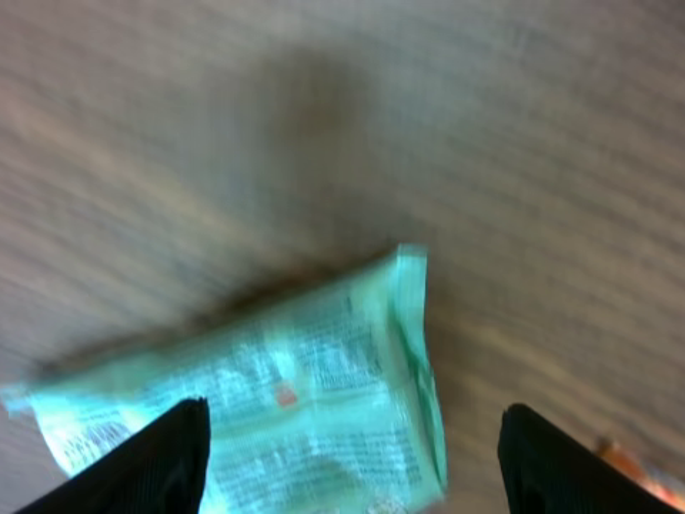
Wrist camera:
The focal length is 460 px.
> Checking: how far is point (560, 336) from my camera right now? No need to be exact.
roughly 6 inches
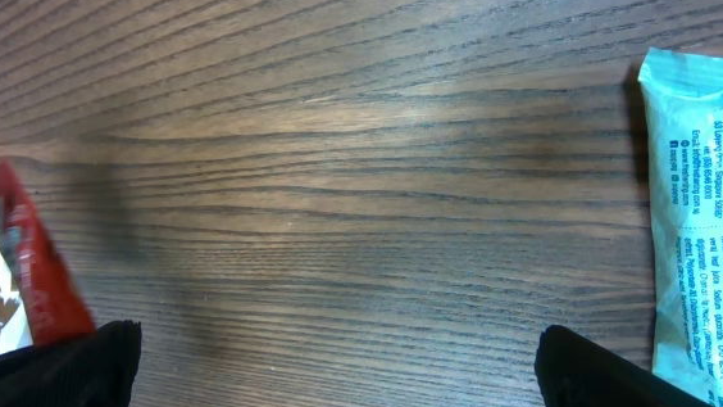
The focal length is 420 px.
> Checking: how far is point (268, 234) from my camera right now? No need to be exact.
roughly 7 inches
